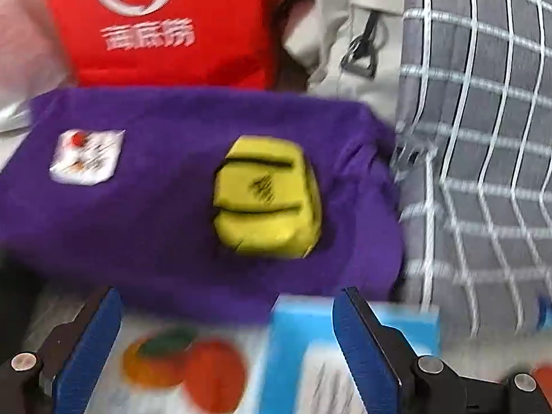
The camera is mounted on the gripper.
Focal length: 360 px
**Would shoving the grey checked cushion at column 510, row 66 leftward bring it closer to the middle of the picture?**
yes

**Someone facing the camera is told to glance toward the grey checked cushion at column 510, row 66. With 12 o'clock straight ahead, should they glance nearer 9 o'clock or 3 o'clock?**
9 o'clock

